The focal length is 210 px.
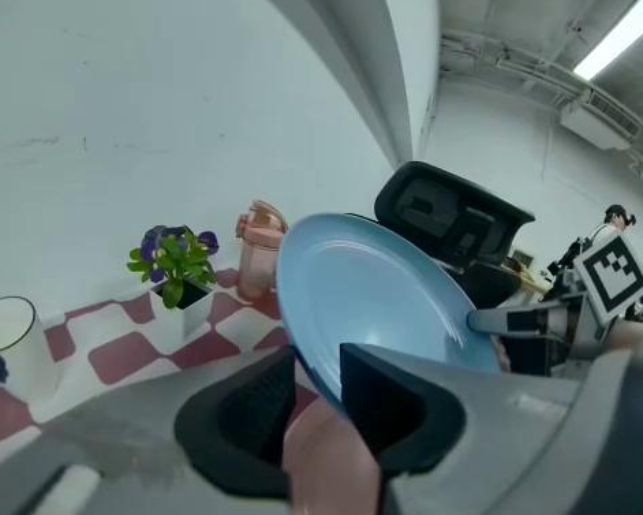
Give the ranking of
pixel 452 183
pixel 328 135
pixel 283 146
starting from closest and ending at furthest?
pixel 452 183 < pixel 283 146 < pixel 328 135

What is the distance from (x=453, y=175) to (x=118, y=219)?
524 mm

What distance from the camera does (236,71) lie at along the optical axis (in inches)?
10.37

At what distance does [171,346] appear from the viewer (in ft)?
0.756

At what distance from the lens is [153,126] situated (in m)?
0.202

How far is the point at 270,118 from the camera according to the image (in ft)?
1.271

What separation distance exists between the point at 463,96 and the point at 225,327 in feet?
11.667

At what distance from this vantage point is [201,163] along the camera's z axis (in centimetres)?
30.0

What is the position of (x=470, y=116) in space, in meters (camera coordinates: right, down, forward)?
(2.046, -1.837, 2.087)

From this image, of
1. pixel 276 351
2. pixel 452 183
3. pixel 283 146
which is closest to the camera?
pixel 276 351

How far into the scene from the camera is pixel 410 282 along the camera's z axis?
0.735 ft

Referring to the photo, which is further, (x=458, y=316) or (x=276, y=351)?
(x=458, y=316)

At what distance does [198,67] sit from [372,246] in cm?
36.7

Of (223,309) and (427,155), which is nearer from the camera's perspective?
(223,309)

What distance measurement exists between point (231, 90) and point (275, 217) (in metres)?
0.249

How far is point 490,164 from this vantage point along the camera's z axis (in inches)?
84.61

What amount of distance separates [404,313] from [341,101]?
2.393 feet

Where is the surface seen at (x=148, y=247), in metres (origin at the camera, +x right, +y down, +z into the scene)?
(-0.209, -0.008, 0.202)

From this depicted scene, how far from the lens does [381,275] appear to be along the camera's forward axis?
20.8 centimetres

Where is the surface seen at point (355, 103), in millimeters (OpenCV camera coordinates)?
(148, -622, 701)

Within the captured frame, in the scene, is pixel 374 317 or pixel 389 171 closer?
pixel 374 317

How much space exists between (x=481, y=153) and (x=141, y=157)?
3.318 metres

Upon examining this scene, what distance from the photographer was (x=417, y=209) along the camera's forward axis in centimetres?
40.8
